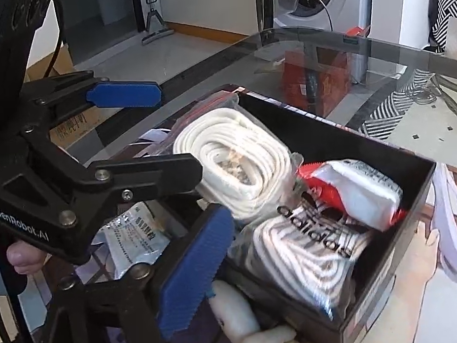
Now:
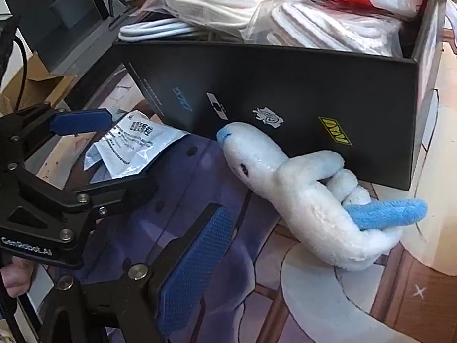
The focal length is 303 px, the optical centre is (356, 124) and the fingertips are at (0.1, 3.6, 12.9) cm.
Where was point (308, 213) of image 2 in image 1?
out of view
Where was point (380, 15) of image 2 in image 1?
[351, 231]
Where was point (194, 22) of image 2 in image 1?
[196, 189]
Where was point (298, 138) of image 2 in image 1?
[266, 308]
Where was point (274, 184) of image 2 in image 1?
out of view
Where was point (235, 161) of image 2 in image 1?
[216, 313]
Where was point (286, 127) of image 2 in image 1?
[258, 300]
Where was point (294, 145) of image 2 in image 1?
[263, 309]
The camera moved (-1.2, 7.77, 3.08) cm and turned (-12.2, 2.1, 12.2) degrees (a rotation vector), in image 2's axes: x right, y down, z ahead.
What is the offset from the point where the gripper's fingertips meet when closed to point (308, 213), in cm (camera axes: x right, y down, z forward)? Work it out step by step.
Same point in image 1: out of view, so can't triangulate
Depth ≈ 9.9 cm
Right of the camera = (x − centre x) × depth / focal length = (308 − 356) × 9.9 / 303 = -1.6 cm
Down from the camera = (y − centre y) × depth / focal length = (213 − 124) × 9.9 / 303 = 2.9 cm
Offset = (right, down, depth) − fingertips = (-1.6, 2.9, 9.9) − (0.1, 3.6, 12.9) = (-1.7, -0.7, -3.0) cm
Is that point where the fingertips would close? maybe
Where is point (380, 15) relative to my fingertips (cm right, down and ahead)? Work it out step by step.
Same point in image 1: (351, 231)
Lens distortion: small
Corrected for the turn = (351, 231) rotated by (12.2, -2.1, -12.2) degrees = (355, 163)
Shift in y = 163 − 15 = 148 px
Pixels from centre = 163 − 124 = 39 px
Depth = (focal length × move down − pixels from centre × move ahead) / shift = (303 × 7.77 − 39 × 3.08) / 148 = (2354.31 − 120.12) / 148 = 2234.19 / 148 = 15.1 cm
Right of the camera ≈ 1.3 cm
Down from the camera ≈ -5.7 cm
Offset = (right, down, depth) − fingertips = (1.3, -5.7, 15.1) − (0.1, 3.6, 12.9) = (1.2, -9.3, 2.2) cm
Is that point where the fingertips would close? no
